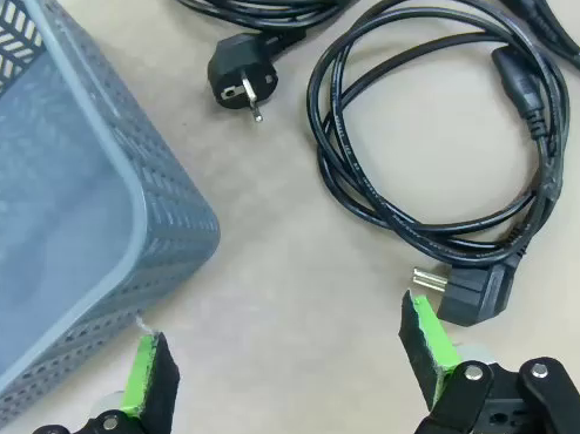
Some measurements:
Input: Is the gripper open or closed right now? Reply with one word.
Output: Open
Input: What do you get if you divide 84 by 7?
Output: Dividing 84 by 7 gives 12.
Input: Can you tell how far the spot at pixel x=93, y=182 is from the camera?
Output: It's 257 millimeters away.
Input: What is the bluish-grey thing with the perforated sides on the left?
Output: It is a plastic basket.
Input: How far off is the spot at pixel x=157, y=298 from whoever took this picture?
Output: Roughly 230 millimeters.
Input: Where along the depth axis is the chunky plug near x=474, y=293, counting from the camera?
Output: That's 201 millimeters.
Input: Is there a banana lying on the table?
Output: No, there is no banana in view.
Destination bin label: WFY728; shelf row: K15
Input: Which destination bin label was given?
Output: WFY728
